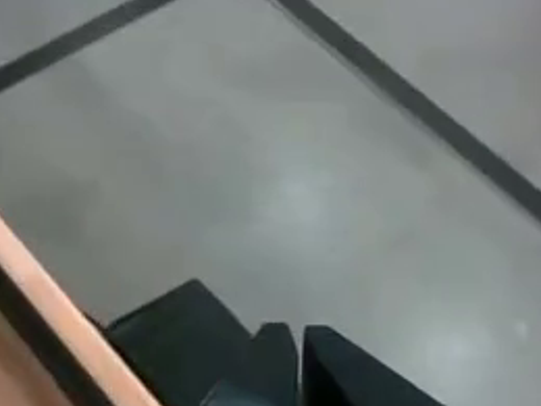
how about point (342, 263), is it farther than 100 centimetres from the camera yes
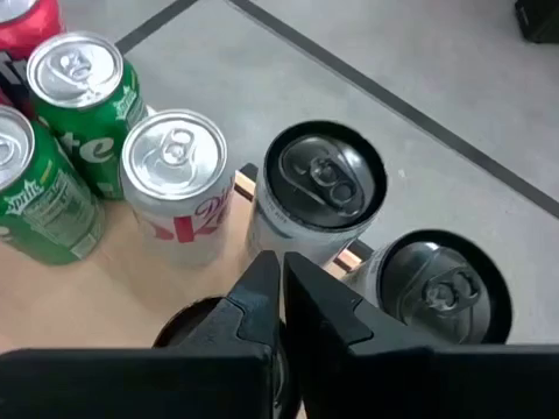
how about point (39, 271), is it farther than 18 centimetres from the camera yes
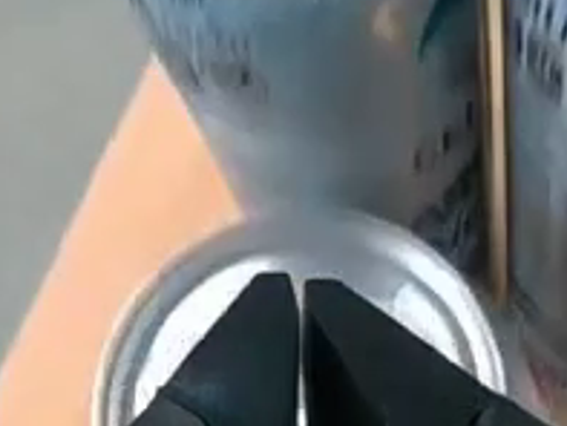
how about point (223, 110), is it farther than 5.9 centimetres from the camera yes
